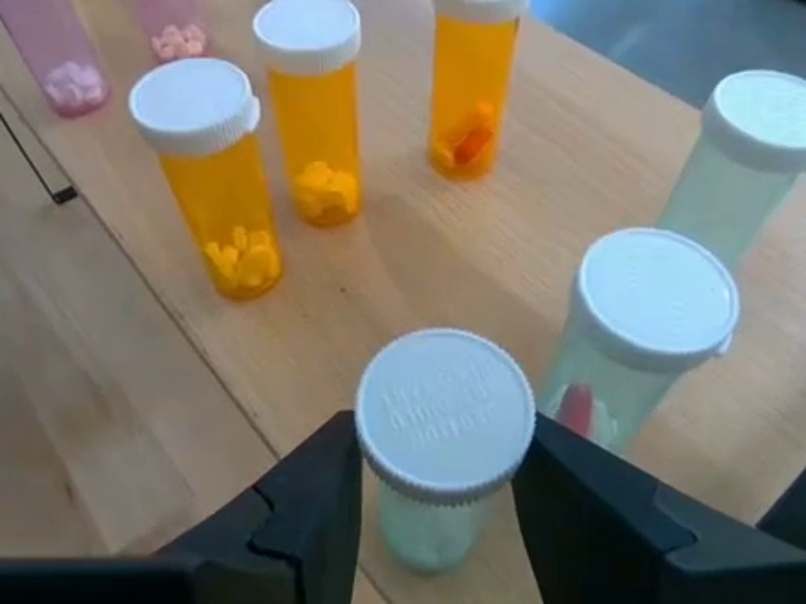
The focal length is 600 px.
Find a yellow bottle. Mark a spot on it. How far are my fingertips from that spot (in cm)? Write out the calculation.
Where the fingertips would meet: pixel (446, 431), depth ≈ 10.9 cm
Yellow bottle: pixel (195, 101), depth ≈ 12.5 cm
Ahead = object depth − fingertip depth = 12.5 − 10.9 = 1.6 cm
Right of the fingertips ≈ -5.2 cm
Down from the fingertips ≈ -6.7 cm
Distance = √(ahead² + right² + down²) = √(1.6² + (-5.2)² + (-6.7)²) = 8.6 cm
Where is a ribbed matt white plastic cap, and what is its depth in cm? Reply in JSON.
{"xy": [773, 118], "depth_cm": 12.2}
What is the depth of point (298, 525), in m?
0.06
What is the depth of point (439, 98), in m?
0.18
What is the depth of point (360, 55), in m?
0.24
